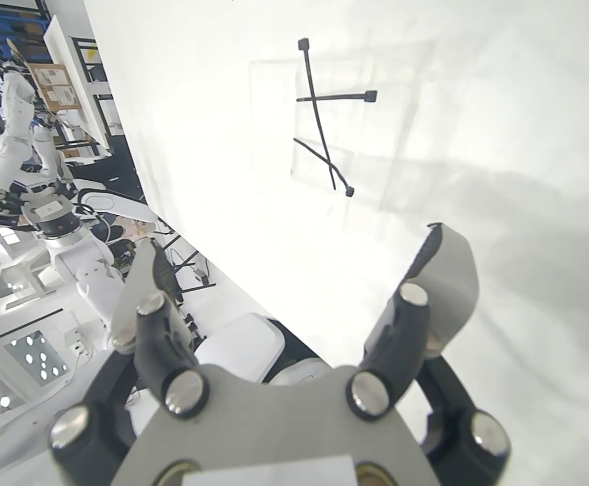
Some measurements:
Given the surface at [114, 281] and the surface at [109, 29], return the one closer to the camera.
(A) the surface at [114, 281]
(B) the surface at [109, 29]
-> B
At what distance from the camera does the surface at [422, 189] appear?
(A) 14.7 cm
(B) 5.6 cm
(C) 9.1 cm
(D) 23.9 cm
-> A
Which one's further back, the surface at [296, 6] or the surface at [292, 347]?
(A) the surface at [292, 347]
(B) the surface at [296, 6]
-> A
